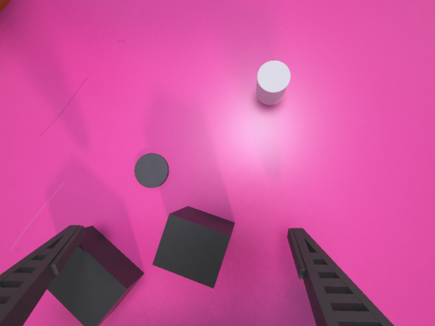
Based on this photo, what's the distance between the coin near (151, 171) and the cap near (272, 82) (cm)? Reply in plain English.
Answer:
From the coin near (151, 171) to the cap near (272, 82) it is 7.4 cm.
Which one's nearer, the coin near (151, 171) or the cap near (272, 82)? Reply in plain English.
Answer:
Of the coin near (151, 171) and the cap near (272, 82), the lower depth value goes to the cap.
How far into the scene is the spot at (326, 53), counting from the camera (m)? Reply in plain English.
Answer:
From the viewpoint of this photo, the spot at (326, 53) is 0.133 m away.
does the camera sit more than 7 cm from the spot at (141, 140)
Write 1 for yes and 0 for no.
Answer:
1
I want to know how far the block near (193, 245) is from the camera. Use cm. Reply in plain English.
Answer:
Relative to the camera, the block near (193, 245) sits at a depth of 10.2 cm.
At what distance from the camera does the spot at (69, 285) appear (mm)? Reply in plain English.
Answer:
From the lens, the spot at (69, 285) is about 119 mm away.
